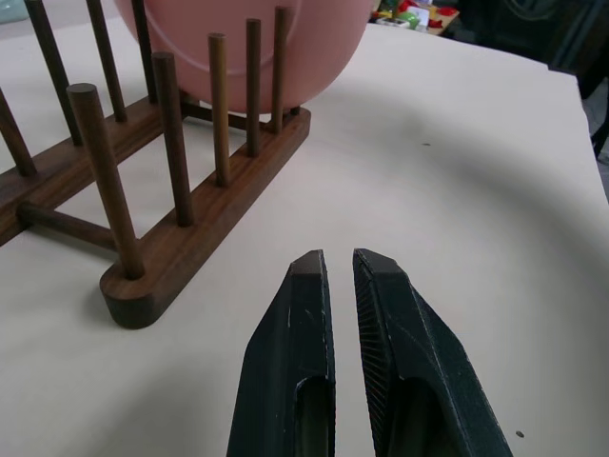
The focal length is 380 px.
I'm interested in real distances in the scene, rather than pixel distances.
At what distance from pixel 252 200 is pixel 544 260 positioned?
0.578ft

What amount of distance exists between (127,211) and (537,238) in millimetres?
230

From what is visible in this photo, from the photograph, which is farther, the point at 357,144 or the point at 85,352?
the point at 357,144

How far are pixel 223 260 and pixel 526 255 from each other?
174 mm

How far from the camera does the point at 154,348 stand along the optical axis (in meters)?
0.153

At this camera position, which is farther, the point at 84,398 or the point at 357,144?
the point at 357,144

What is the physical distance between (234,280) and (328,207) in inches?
3.24

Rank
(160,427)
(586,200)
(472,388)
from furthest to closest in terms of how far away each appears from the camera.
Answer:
(586,200) → (160,427) → (472,388)

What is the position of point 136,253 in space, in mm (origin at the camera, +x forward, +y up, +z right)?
(156, -10, -70)

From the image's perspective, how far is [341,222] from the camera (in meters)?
0.227

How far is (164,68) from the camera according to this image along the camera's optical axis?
14.3 cm

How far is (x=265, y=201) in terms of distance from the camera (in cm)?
23.7

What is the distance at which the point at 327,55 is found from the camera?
9.81 inches

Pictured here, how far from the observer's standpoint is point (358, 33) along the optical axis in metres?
0.250

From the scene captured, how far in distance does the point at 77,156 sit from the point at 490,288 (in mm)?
249

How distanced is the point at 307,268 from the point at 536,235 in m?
0.208

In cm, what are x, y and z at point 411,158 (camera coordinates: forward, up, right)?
(29.3, 5.5, 8.3)

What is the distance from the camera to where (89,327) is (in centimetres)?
15.7

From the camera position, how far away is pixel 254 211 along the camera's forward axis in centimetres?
22.9

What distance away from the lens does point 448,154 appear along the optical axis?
304 mm

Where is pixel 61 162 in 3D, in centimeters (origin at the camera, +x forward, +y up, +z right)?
(22.1, 4.0, -14.4)

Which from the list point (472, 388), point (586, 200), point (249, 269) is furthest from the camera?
point (586, 200)
